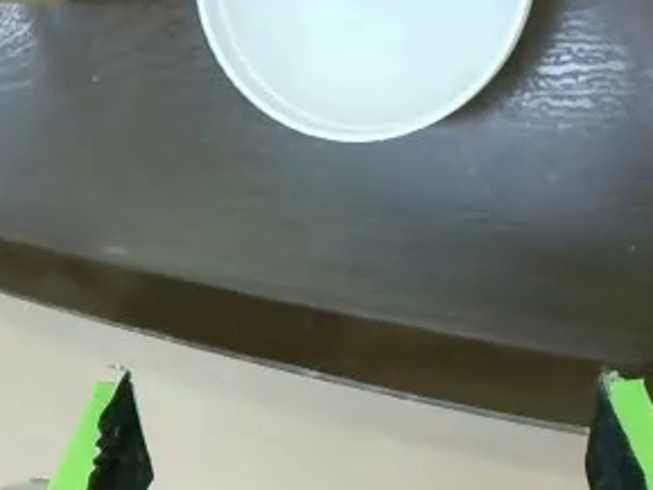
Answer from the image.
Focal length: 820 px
* **farther object (the point at (136, 5) | the point at (414, 30)):** point at (136, 5)
* **the point at (468, 156) camera distance (centimeters):** 29.8
* **the point at (55, 89) distance to camera (centimeters):** 37.2
* **dist the point at (55, 89) to the point at (136, 5) (centimeters):** 6.3
* **the point at (254, 172) depth value (centimeters):** 33.6
* **distance camera to the point at (437, 473) (centimeters):** 33.8
* **the point at (5, 229) observed depth (centimeters):** 40.8
* **d(the point at (468, 156), the point at (414, 30)) (centimeters):** 5.1
